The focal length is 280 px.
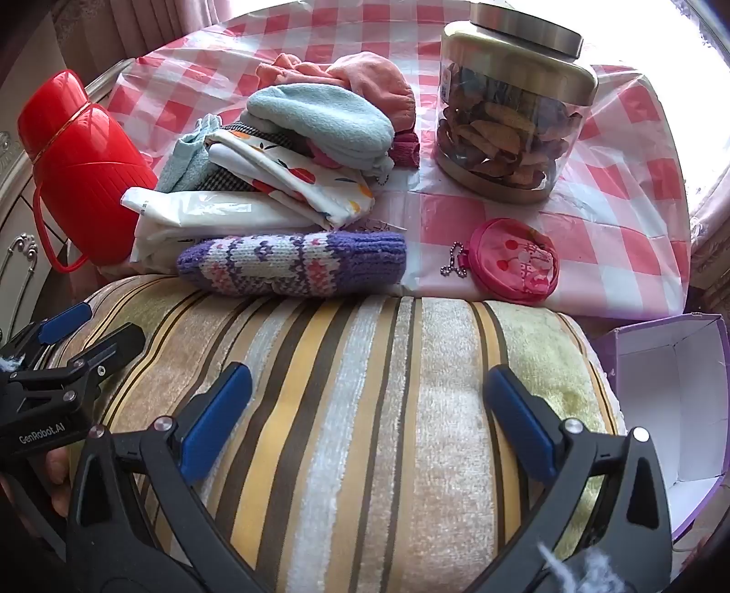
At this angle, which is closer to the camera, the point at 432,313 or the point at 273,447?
the point at 273,447

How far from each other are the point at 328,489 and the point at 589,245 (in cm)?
27.3

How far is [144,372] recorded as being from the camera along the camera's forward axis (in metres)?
0.10

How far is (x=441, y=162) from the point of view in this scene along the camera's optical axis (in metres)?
0.24

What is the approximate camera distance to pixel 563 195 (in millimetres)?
232

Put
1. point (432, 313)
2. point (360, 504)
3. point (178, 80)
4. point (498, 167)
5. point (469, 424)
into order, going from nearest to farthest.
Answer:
point (360, 504), point (469, 424), point (432, 313), point (498, 167), point (178, 80)

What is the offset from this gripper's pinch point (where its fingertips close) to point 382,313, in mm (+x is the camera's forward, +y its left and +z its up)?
(10, -5, 22)

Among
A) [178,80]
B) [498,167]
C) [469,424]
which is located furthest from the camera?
[178,80]

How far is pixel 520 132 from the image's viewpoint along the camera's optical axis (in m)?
0.17

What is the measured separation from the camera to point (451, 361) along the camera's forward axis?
0.11 metres

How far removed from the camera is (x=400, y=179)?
0.24 meters

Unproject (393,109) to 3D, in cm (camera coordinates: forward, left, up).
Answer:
(20.9, -2.1, 15.1)

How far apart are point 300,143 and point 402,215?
0.10m

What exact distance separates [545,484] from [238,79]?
62.6cm

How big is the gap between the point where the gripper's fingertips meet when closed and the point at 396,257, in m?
0.05

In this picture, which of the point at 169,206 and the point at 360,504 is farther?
the point at 169,206

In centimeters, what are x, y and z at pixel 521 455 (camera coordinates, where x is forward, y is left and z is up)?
(6.7, -4.8, -5.4)

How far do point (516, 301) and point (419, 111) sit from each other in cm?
27.0

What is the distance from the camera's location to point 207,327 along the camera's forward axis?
4.78 inches

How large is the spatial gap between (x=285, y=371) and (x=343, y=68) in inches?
10.01

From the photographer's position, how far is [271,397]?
9.2cm

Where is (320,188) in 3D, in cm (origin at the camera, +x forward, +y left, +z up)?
(16.0, 2.9, 5.7)

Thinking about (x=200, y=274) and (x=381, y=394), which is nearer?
(x=381, y=394)

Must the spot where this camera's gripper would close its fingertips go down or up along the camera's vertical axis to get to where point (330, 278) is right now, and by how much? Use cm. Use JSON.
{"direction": "up", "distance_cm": 3.9}

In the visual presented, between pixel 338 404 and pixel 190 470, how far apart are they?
0.06 meters

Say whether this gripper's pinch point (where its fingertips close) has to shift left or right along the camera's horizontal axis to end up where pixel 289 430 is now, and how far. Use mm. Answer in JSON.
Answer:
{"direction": "left", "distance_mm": 28}

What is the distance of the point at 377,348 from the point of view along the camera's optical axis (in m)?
0.11
